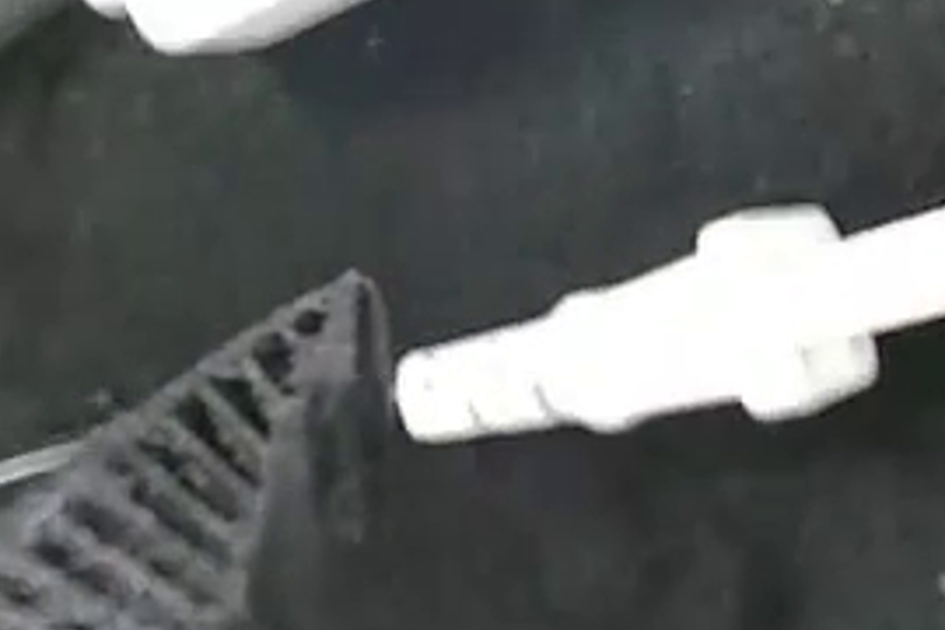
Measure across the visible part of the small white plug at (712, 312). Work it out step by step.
Real size ~ 1.5 cm
Edges: (707, 226), (719, 404)
Size in the image = sqrt((719 - 707)**2 + (404 - 226)**2) = 178 px
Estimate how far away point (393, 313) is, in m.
0.146
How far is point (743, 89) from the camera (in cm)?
13.4
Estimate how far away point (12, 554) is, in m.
0.097
